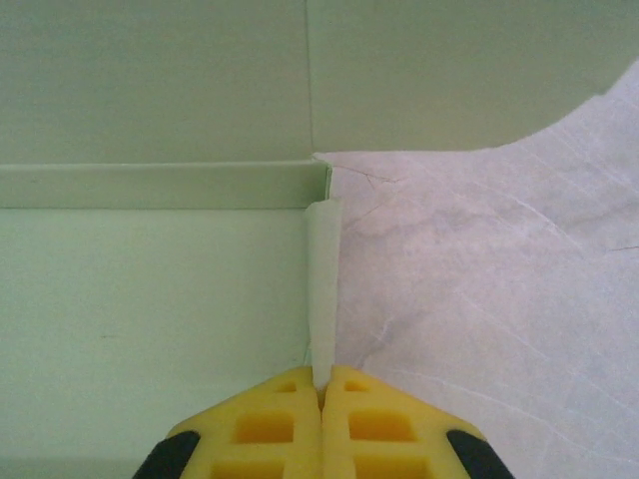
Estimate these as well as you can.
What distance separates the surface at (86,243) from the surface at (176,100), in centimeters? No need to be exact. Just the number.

5

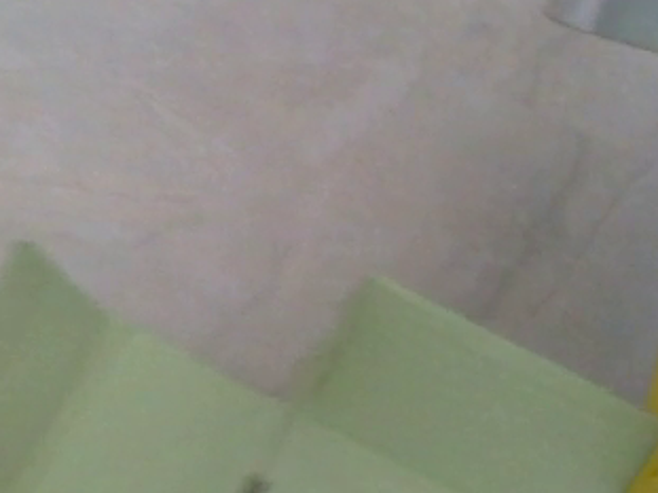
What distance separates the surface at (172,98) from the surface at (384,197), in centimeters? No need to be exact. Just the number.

7

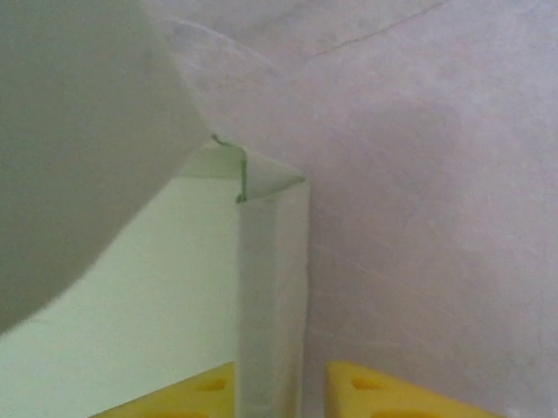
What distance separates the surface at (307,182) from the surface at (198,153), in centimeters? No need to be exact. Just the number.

3

